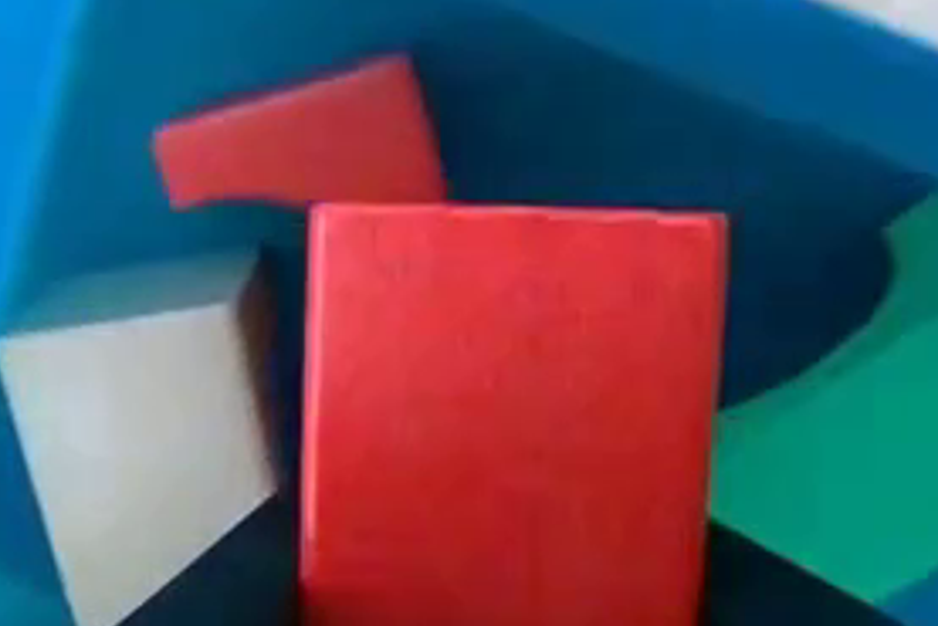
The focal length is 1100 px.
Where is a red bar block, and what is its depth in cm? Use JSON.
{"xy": [509, 519], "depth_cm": 8.0}
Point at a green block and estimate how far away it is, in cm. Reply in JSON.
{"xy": [929, 417], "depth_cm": 13.7}
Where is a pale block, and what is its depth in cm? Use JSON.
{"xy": [137, 431], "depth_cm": 12.8}
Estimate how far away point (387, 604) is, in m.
0.081
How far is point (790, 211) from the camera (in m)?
0.150
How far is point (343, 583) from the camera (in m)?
0.081
